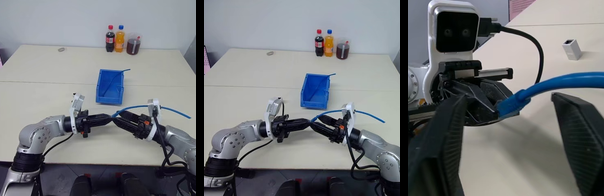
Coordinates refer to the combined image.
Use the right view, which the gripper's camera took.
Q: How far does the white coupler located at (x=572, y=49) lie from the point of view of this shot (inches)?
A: Approx. 12.2 inches.
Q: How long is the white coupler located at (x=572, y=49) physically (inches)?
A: Approx. 1.5 inches.
